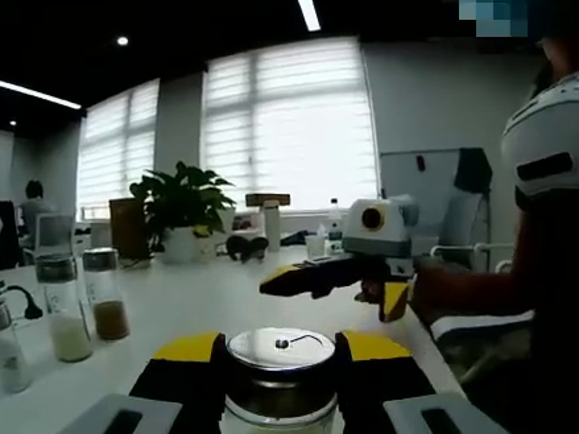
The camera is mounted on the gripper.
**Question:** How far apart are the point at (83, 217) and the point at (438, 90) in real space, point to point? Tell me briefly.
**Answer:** roughly 4.63 meters

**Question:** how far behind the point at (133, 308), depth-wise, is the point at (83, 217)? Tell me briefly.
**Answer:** About 2.80 meters.

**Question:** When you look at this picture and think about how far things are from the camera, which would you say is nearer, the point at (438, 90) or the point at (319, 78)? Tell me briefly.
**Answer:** Looks like the point at (438, 90).

